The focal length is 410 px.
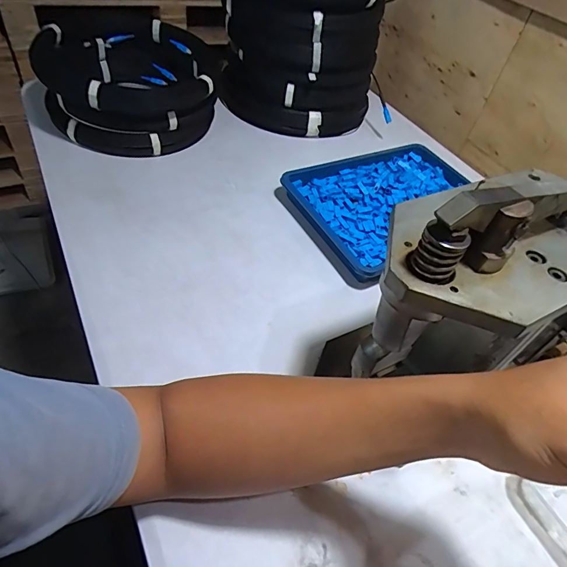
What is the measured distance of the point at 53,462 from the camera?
9.21 inches

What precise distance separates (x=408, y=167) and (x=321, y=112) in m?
0.196

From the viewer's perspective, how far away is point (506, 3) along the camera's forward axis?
77.0 centimetres

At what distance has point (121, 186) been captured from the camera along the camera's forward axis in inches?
25.16

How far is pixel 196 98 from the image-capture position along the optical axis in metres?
0.662

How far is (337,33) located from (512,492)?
0.690 meters

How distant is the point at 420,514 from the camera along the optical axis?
1.268 ft

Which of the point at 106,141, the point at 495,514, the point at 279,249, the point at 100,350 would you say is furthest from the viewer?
the point at 106,141

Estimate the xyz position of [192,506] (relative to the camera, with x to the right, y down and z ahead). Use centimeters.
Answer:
(-8.0, 19.6, 36.3)

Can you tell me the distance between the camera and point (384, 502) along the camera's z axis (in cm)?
39.1

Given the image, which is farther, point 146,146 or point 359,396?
point 146,146

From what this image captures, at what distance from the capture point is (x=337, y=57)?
0.701 metres

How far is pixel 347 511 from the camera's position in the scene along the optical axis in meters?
0.382

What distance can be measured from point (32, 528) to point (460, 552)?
13.65 inches

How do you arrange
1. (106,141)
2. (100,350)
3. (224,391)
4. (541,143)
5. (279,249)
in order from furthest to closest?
(541,143) → (106,141) → (279,249) → (100,350) → (224,391)

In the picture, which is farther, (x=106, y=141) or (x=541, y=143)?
(x=541, y=143)

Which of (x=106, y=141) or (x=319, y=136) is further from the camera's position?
(x=319, y=136)

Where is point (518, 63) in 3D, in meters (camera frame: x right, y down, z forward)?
(0.457, -0.427, 0.800)

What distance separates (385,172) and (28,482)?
664 millimetres

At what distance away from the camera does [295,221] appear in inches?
25.37

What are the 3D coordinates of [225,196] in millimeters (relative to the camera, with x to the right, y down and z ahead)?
(-93, -138, 657)

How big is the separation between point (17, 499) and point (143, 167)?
0.556m

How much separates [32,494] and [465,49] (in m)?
1.026
